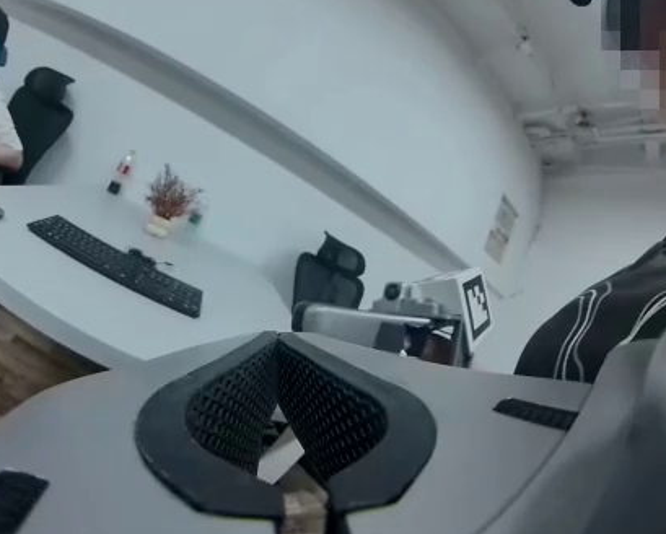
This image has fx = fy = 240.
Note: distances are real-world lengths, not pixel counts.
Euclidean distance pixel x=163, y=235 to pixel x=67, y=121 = 770 mm
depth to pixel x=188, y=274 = 675 mm
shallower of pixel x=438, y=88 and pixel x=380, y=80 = Pixel x=380, y=80
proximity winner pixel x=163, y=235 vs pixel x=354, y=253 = Pixel x=163, y=235
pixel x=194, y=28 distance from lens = 676 mm
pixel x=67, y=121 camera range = 556 mm
